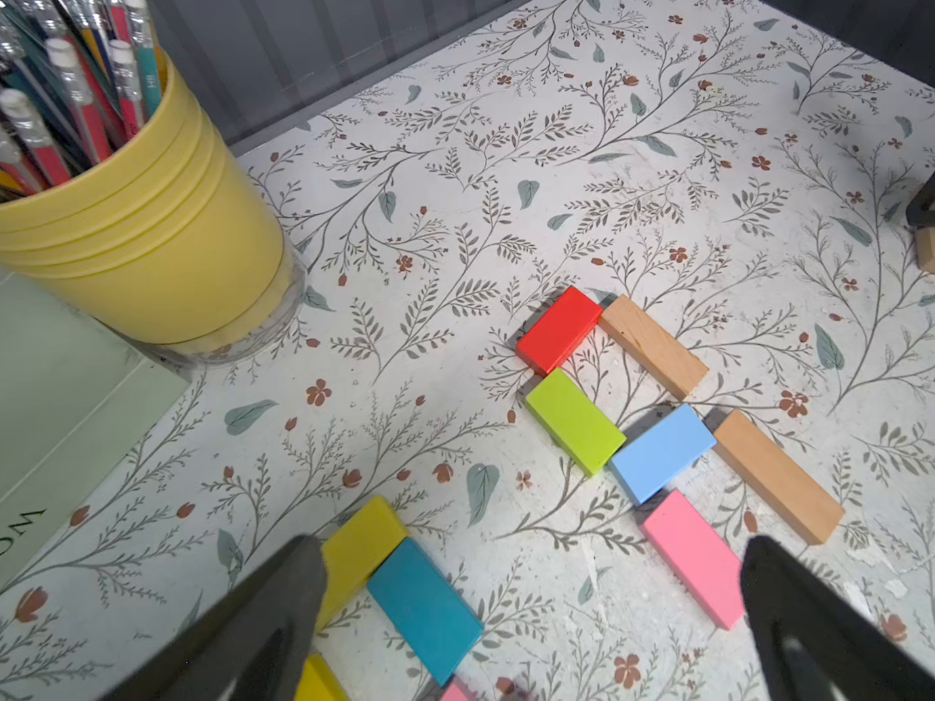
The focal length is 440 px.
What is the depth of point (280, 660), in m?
0.08
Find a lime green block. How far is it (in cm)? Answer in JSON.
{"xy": [589, 437], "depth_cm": 26.8}
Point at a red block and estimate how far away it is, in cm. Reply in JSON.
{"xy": [572, 317], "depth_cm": 30.4}
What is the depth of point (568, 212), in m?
0.37
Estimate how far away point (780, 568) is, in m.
0.08
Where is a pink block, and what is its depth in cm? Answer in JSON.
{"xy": [676, 530], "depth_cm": 24.4}
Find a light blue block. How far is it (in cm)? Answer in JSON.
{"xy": [650, 461], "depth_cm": 26.0}
